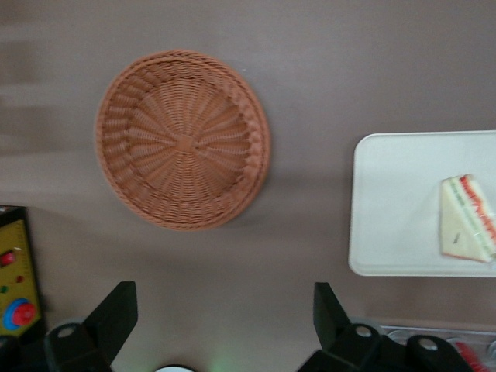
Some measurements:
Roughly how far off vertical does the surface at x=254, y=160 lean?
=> Around 33°
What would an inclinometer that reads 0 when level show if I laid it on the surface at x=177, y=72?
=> Around 61°
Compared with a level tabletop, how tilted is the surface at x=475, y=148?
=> Around 0°
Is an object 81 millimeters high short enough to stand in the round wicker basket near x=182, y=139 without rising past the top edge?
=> No
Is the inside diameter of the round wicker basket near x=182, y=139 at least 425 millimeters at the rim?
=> No
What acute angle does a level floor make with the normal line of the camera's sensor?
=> Around 75°
